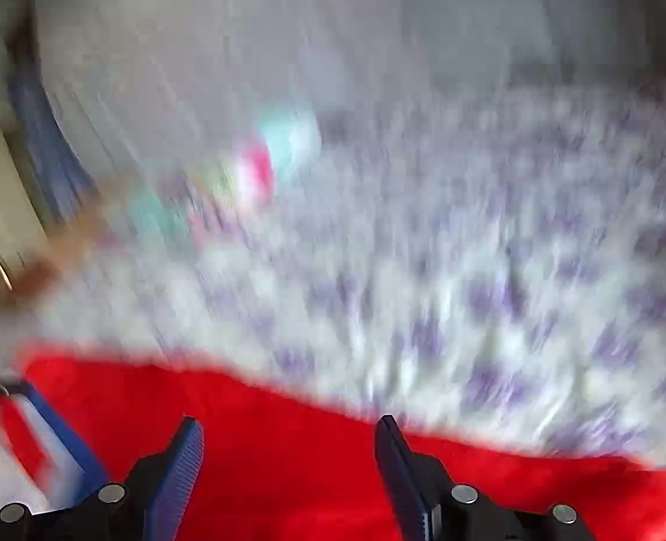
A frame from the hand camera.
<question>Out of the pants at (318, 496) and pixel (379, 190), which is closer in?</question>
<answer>pants at (318, 496)</answer>
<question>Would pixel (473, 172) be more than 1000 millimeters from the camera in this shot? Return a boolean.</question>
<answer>false</answer>
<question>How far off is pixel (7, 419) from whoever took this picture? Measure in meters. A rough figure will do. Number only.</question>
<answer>0.25</answer>
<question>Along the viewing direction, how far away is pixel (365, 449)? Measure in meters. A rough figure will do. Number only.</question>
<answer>0.19</answer>
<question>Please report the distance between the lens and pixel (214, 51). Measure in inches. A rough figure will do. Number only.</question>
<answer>31</answer>
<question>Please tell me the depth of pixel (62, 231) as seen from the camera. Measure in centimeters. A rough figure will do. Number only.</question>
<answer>79</answer>
